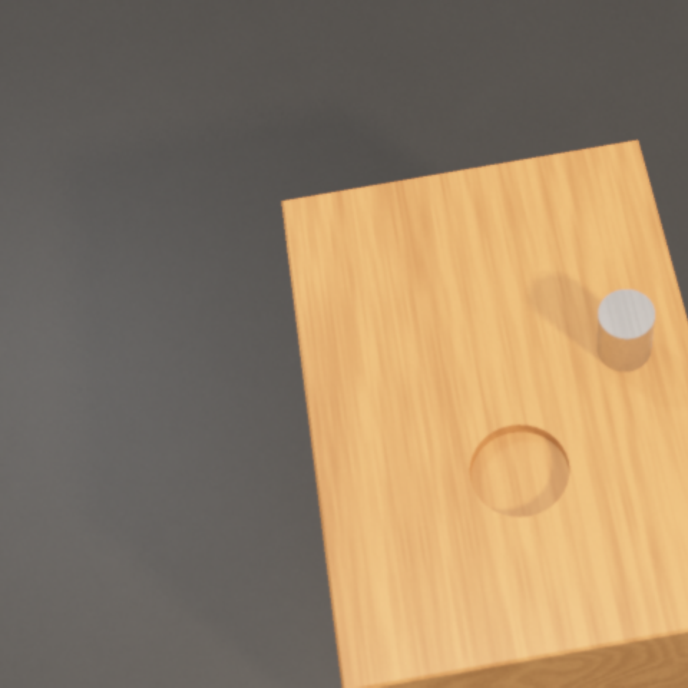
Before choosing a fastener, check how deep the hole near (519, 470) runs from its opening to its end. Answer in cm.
0.3
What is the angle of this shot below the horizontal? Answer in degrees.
61
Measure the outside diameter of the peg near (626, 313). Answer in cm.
1.0
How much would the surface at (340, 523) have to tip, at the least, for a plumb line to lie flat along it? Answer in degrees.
90
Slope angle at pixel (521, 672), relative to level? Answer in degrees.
90
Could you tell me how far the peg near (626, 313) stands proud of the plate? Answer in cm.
1.3
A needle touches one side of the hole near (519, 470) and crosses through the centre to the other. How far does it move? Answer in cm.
1.8
